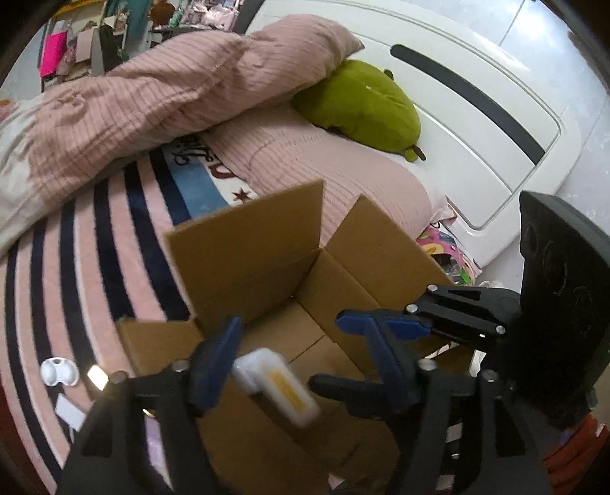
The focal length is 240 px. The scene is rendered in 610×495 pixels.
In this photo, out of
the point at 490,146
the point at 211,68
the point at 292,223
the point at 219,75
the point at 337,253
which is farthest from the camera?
the point at 490,146

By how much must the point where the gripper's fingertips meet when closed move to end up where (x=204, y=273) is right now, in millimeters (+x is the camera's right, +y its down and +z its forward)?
(-65, -25, 13)

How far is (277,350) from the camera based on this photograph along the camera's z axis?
0.256m

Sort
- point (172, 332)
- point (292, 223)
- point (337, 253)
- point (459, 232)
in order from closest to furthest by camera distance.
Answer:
point (172, 332), point (292, 223), point (337, 253), point (459, 232)

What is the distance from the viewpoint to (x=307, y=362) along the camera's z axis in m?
0.259

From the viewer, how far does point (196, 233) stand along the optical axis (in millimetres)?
125

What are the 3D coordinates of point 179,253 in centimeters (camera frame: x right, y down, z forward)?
(-7.2, -0.3, 12.2)

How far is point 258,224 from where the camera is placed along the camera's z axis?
159 millimetres

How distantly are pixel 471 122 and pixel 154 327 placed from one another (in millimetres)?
716

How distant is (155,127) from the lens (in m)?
0.311

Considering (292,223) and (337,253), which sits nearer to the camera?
(292,223)

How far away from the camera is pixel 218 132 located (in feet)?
1.398

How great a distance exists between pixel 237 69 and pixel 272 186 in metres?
0.256

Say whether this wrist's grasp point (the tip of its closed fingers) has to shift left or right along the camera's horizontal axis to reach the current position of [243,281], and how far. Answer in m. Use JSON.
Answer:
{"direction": "left", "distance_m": 0.047}

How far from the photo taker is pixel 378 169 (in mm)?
417

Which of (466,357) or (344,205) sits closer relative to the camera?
(466,357)

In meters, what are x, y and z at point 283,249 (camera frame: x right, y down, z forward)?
(-0.017, -0.007, 0.193)

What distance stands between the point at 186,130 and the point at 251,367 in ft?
1.407

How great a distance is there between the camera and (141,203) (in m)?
0.311

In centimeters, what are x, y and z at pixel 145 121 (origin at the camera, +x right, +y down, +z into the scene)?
(-24.6, -21.1, 25.4)

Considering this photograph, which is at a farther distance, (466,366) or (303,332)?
(303,332)

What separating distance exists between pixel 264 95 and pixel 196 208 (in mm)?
261

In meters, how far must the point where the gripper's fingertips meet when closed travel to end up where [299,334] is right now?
0.160

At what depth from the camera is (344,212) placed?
0.340 m

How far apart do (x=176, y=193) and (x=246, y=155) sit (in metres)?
0.147

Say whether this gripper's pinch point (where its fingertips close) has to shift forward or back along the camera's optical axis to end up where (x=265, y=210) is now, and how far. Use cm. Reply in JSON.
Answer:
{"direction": "forward", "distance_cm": 2.6}

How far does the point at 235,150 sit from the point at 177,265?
365mm
